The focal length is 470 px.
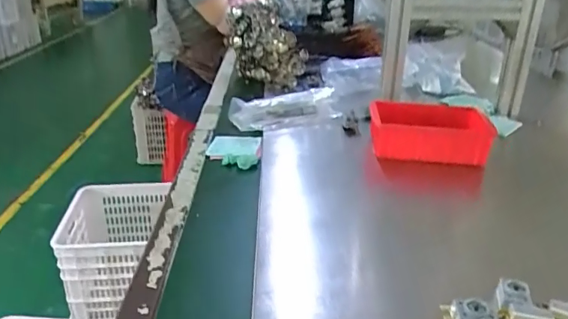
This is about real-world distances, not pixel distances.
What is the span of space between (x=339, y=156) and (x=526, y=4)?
1.661 ft

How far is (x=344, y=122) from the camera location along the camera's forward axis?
0.95 m

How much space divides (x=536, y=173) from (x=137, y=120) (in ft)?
7.38

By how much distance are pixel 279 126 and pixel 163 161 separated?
5.973 feet

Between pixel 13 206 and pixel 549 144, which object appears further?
pixel 13 206

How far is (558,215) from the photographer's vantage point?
0.93 metres

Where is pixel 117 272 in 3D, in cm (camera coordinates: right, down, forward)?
(-50.9, 34.6, 144.3)

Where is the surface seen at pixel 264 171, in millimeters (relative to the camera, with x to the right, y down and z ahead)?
(-34, 20, 812)

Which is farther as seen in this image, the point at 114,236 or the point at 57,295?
the point at 57,295

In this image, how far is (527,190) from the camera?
0.96 meters

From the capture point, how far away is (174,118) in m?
2.13

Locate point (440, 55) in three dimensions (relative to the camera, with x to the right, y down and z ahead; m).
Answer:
(0.401, -0.267, 1.207)

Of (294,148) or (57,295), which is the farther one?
(57,295)

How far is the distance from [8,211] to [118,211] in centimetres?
78.1

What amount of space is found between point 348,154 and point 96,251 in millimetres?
895

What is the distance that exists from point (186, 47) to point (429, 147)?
1310mm

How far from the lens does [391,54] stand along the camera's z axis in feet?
3.28

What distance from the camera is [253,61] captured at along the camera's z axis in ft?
4.50

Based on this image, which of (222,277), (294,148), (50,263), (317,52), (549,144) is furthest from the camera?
(50,263)

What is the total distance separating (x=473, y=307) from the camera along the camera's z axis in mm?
457

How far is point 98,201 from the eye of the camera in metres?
1.77

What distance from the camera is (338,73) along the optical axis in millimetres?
1239

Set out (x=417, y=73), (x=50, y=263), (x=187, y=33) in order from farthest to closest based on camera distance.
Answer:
(x=50, y=263) > (x=187, y=33) > (x=417, y=73)
